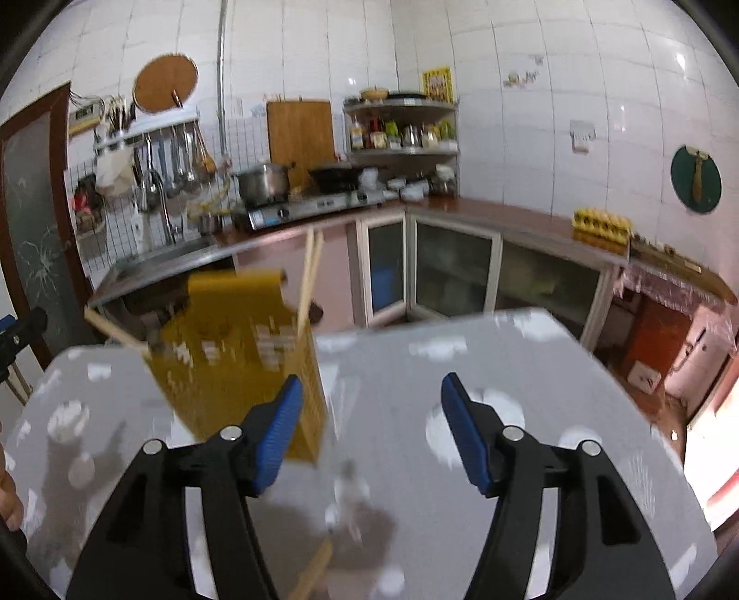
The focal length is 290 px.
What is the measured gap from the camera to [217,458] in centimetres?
6.0

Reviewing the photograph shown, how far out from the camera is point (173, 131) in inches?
38.00

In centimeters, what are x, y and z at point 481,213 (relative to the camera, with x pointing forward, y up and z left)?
(125.3, 43.2, -53.2)

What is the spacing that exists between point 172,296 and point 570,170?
1.986 metres

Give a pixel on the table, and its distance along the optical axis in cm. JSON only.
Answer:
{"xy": [531, 379], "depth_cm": 31.8}

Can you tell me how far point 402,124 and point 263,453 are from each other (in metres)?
2.053

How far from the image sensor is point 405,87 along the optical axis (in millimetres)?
1697

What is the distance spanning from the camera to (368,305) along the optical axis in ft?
4.984

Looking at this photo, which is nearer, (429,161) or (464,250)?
(464,250)

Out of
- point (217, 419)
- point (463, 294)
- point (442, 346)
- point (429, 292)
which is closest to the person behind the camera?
point (217, 419)

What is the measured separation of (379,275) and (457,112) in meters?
1.227

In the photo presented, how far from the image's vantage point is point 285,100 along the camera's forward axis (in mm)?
1315

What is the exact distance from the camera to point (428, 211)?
4.387ft

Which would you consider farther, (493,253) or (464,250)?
(464,250)

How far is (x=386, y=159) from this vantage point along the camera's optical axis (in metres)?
1.850

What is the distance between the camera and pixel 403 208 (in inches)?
56.43

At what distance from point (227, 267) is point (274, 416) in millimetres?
1106

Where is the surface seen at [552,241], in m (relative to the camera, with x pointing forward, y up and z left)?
(0.899, 0.234, -0.685)
